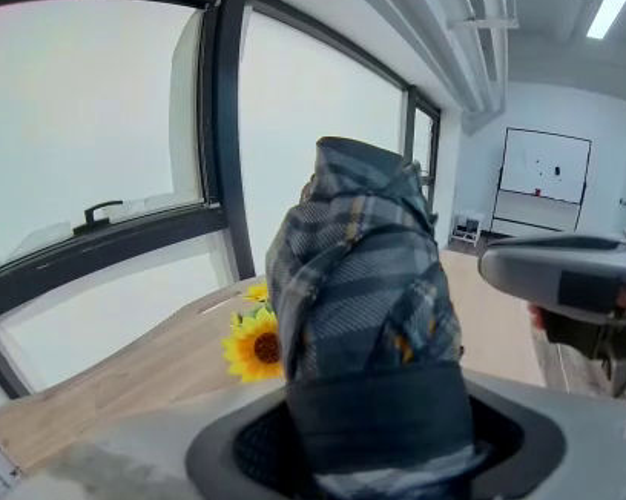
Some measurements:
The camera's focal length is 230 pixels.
[INFO] range to the point at column 534, row 224: 214 centimeters
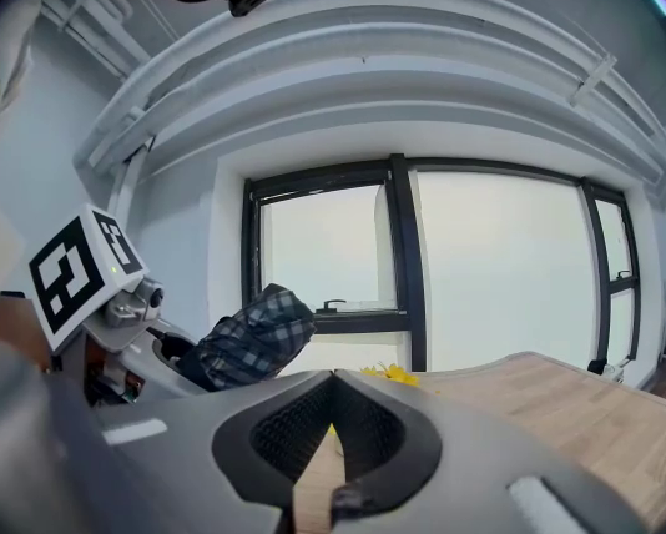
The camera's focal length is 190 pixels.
[INFO] range to the point at column 316, row 176: 104 centimeters
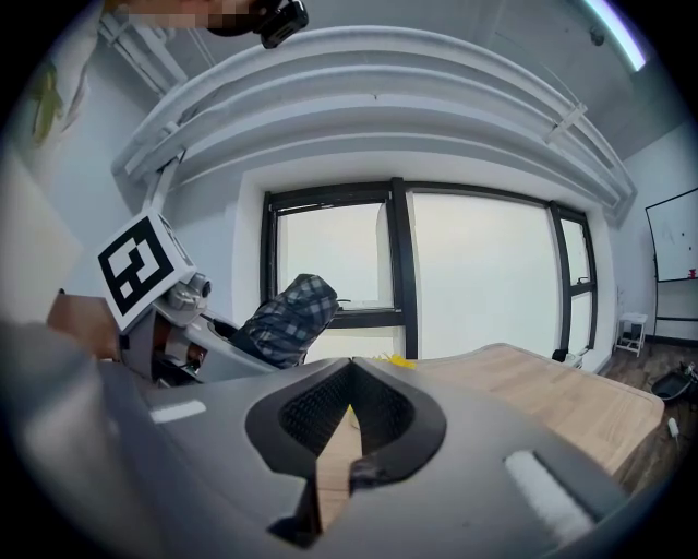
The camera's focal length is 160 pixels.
[INFO] range to the umbrella seen at column 289, row 312: 15 centimeters
